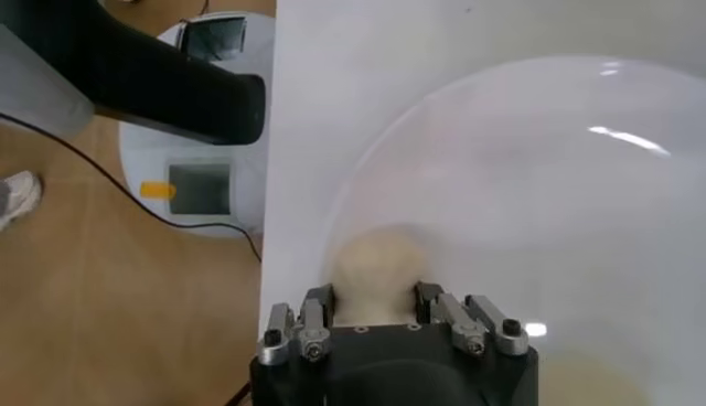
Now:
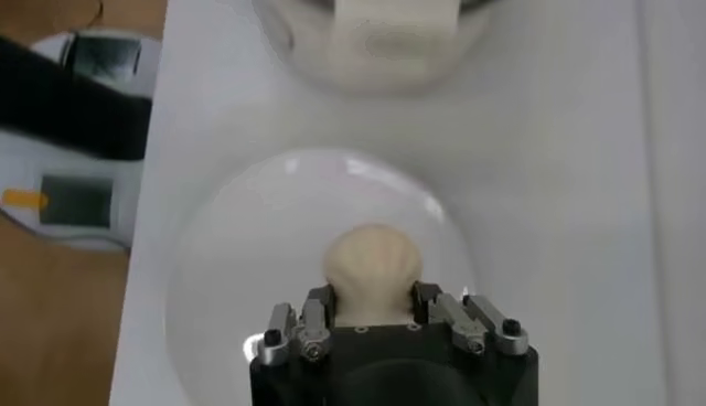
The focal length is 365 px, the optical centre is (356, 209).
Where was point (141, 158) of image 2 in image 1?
[256, 140]
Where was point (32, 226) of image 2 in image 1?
[164, 216]
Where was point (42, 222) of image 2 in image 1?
[172, 212]
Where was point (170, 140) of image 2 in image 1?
[302, 84]
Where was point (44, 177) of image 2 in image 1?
[171, 167]
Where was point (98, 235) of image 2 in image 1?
[221, 222]
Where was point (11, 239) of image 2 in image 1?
[151, 230]
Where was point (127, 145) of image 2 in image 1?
[242, 128]
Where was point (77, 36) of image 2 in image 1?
[188, 24]
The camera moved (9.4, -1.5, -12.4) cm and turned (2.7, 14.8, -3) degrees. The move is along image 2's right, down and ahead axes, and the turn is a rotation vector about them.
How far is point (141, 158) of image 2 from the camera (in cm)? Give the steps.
In image 1: (256, 140)
Lens distortion: small
Without the rotation = (256, 140) rotated by (-2.7, -14.8, 3) degrees = (150, 143)
Parallax in y = 143 - 158 = -15 px
Pixels from centre = 143 - 209 = -66 px
Depth = (focal length * move down - pixels from centre * move ahead) / parallax = (365 * (-1.5) - (-66) * (-12.4)) / (-15) = (-547.5 - 818.4) / (-15) = -1365.9 / (-15) = 91.1 cm
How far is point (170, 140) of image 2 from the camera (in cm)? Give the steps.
In image 1: (302, 84)
Lens distortion: small
Without the rotation = (302, 84) rotated by (-2.7, -14.8, 3) degrees = (208, 89)
Parallax in y = 89 - 140 = -51 px
Pixels from centre = 89 - 209 = -120 px
Depth = (focal length * move down - pixels from centre * move ahead) / parallax = (365 * (-1.5) - (-120) * (-12.4)) / (-51) = (-547.5 - 1488) / (-51) = -2035.5 / (-51) = 39.9 cm
